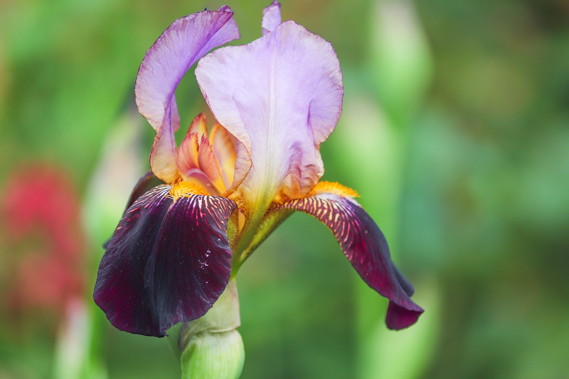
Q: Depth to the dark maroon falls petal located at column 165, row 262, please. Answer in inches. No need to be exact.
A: 10 in.
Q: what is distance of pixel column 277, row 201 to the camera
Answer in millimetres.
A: 316 mm.
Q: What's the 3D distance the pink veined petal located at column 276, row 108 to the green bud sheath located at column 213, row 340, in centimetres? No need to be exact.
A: 8 cm.
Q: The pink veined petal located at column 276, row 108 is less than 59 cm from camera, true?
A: Yes.
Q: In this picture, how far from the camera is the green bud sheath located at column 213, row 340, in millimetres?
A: 293 mm.
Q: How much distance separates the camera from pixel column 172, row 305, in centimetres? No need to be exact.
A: 26 cm.
